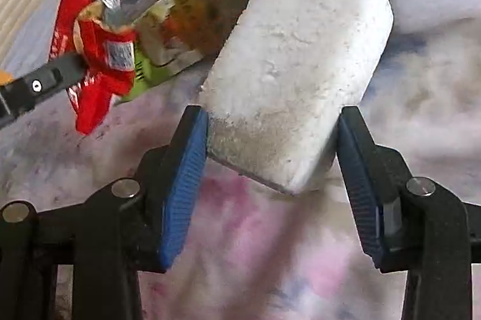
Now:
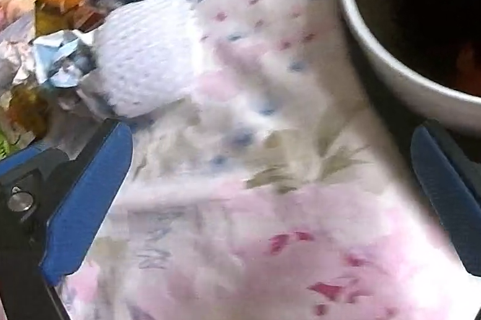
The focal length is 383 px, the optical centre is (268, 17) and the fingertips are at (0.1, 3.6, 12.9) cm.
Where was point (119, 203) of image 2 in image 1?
[407, 150]
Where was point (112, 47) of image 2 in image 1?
out of view
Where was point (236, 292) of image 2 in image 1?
out of view
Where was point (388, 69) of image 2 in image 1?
out of view
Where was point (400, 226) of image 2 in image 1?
out of view
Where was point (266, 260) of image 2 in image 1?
out of view
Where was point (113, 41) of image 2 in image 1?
out of view
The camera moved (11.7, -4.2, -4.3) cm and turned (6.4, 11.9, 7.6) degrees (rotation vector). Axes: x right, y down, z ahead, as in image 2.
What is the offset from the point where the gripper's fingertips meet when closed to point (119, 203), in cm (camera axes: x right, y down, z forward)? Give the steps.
Match in image 1: (407, 150)
Lens distortion: too large to triangulate
Depth ~ 19.5 cm
Right of the camera ~ -8.9 cm
Down from the camera ~ 11.0 cm
Offset = (right, down, depth) - fingertips = (-8.9, 11.0, 19.5) - (0.1, 3.6, 12.9) = (-9.0, 7.4, 6.6) cm
Between the fingers? no
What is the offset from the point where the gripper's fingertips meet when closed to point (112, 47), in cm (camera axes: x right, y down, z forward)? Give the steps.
Match in image 1: out of view, so can't triangulate
Depth ~ 21.5 cm
Right of the camera ~ -9.4 cm
Down from the camera ~ 1.8 cm
Offset = (right, down, depth) - fingertips = (-9.4, 1.8, 21.5) - (0.1, 3.6, 12.9) = (-9.5, -1.8, 8.6) cm
Between the fingers? no
